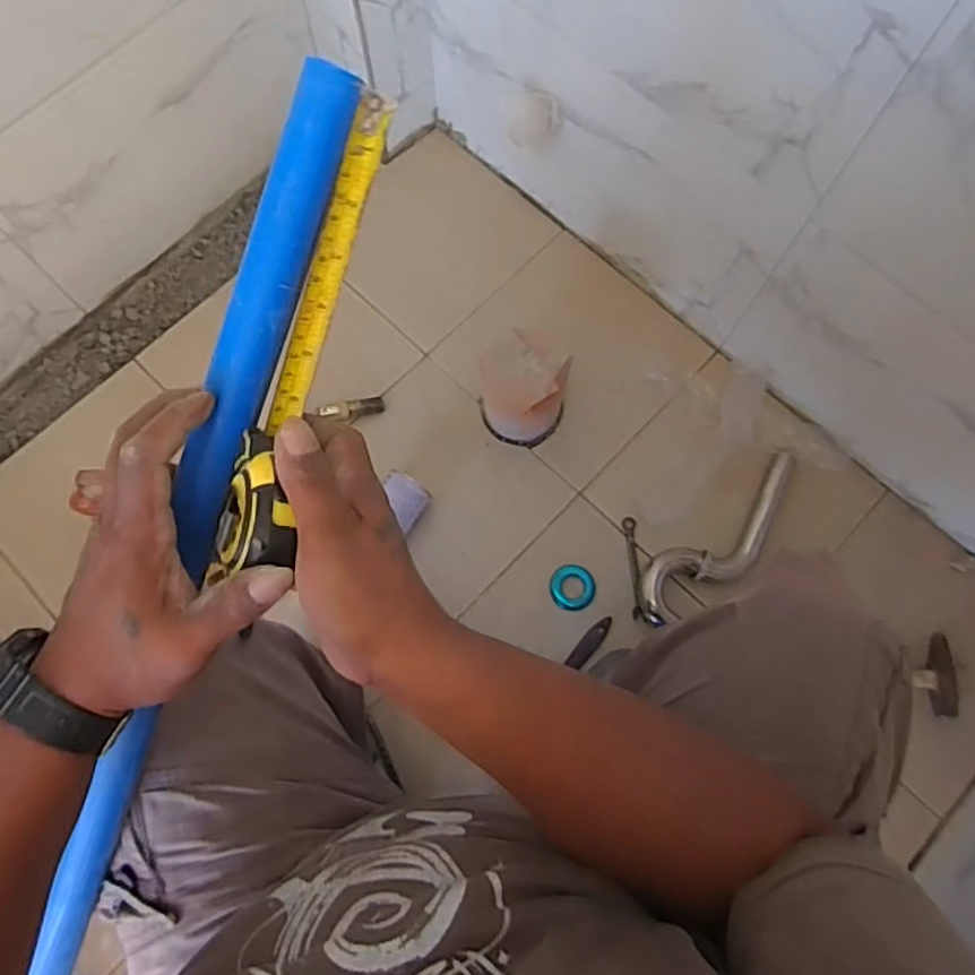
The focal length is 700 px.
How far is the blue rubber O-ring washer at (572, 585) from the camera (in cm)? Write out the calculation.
Endpoints: (548, 588), (596, 588)
True size ≈ 6.3 cm
Apparent size = 596 - 548 = 48 px
Depth = focal length · true size / apparent size = 700 · 6.3 / 48 = 91.9 cm
